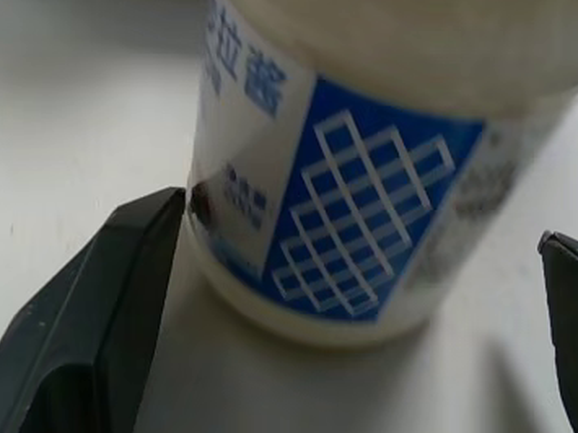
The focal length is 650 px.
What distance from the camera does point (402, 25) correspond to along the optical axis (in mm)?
69

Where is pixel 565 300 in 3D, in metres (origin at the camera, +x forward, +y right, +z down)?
(0.100, 0.044, 0.013)

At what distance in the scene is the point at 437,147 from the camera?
0.079 m

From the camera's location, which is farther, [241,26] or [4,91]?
[4,91]

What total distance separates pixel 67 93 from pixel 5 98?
0.045ft

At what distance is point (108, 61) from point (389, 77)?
11.5 centimetres

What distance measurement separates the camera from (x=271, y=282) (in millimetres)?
106

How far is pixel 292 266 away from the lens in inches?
3.98

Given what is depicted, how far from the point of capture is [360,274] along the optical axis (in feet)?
0.326

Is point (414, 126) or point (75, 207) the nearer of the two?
point (414, 126)

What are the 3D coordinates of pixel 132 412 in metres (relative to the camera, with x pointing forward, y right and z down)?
(0.086, -0.020, 0.025)

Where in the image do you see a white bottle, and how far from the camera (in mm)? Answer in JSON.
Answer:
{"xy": [407, 101], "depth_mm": 74}

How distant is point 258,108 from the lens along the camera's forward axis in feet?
0.279

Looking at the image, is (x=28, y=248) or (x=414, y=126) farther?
(x=28, y=248)

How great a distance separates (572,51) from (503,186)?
0.024 metres

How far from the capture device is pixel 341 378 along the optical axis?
0.398 ft

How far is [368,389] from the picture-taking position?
0.121 metres

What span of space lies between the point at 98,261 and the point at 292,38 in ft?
0.120
